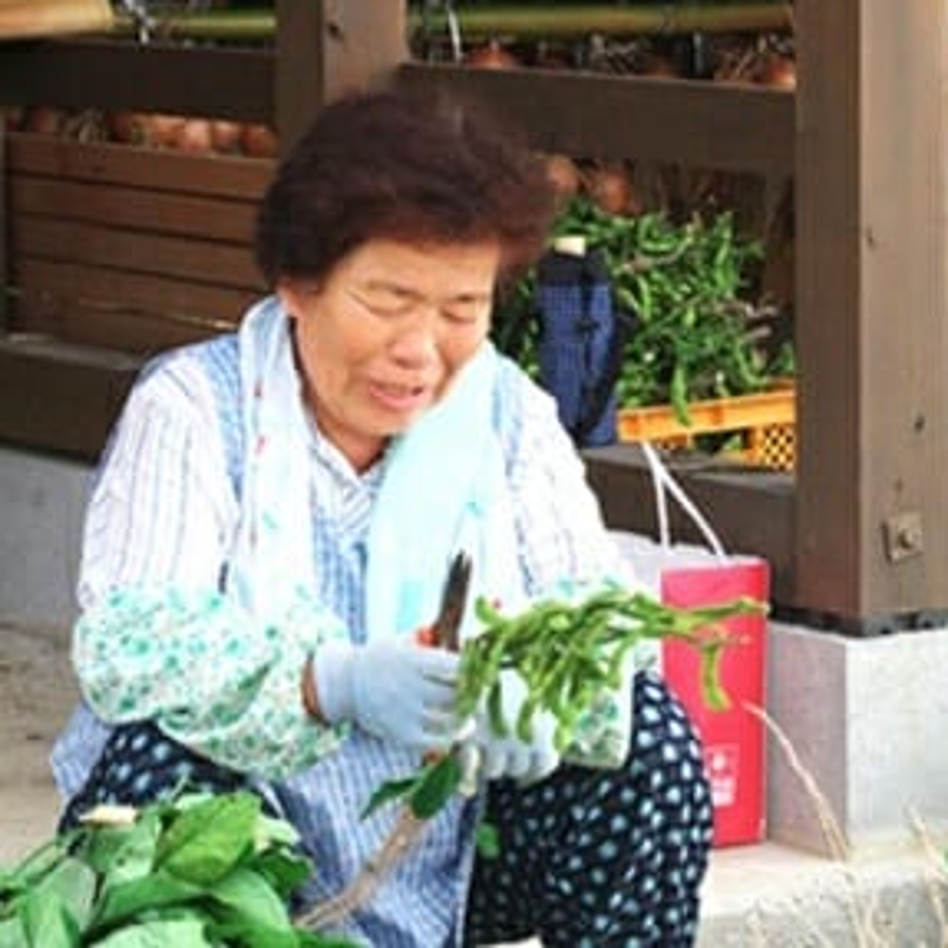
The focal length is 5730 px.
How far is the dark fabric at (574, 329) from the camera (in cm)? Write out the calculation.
Endpoints: (574, 236), (587, 448)
Real size ≈ 34.2 cm
Size in the image = √((587 − 574)² + (448 − 236)²) = 212 px
Depth = focal length × real size ÷ size in the image = 5730 × 34.2 ÷ 212 = 924.4 cm
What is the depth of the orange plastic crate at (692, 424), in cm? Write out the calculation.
Endpoints: (617, 427), (795, 427)
Real size ≈ 32.9 cm
Size in the image = 795 − 617 = 178 px
Depth = focal length × real size ÷ size in the image = 5730 × 32.9 ÷ 178 = 1059.1 cm
